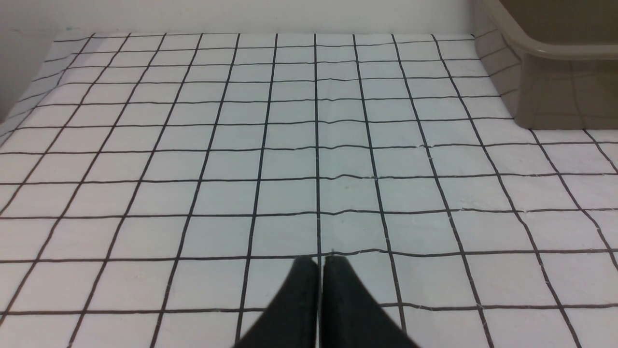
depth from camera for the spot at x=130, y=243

Approximately 28.5 cm.

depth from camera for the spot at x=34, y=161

Approximately 34.8 cm.

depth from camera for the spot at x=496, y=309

Approximately 24.4 cm.

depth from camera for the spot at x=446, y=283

Approximately 25.7 cm.

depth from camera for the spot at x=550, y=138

Approximately 35.9 cm.

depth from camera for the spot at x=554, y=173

Approximately 32.7 cm.

